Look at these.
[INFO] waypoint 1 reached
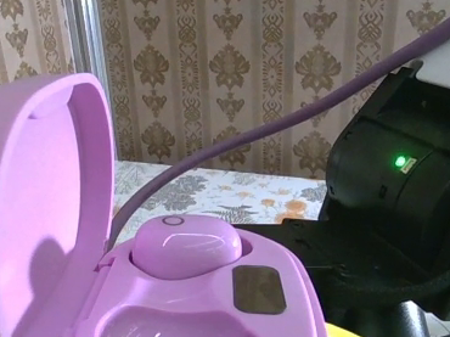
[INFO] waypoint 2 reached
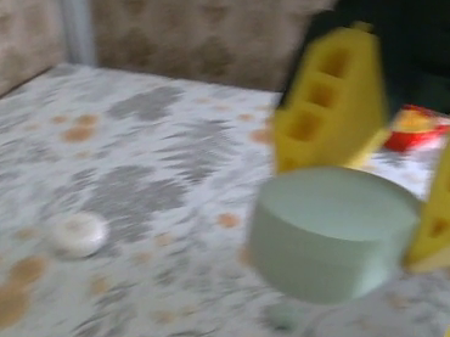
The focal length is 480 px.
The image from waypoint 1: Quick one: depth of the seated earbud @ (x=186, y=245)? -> Close to 87 millimetres.
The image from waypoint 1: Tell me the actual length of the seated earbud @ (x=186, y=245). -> Maybe 20 millimetres.
